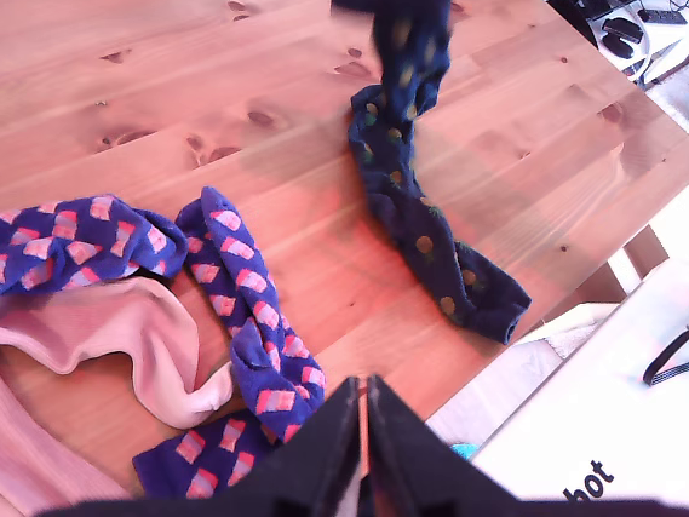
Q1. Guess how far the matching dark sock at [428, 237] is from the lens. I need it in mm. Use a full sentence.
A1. The range from the camera to the matching dark sock at [428, 237] is 457 millimeters.

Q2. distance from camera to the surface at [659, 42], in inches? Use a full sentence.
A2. Seen from the camera, the surface at [659, 42] lies at a depth of 59.9 inches.

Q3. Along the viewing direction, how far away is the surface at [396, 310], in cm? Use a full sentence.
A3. From where the picture was taken, the surface at [396, 310] is about 44.2 centimeters away.

